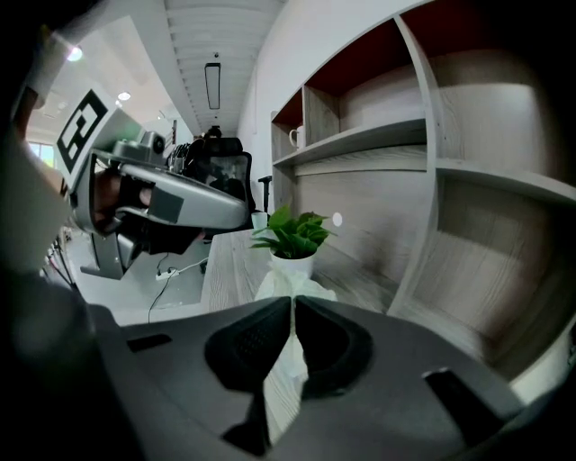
**So how far away from us is the surface at <387, 229> in this picture, in millimetres?**
305 millimeters

**At which pixel can you see a plant, and how far away, in millimetres? If it isn't there, say 'skip'.**
<293, 236>, 250 millimeters

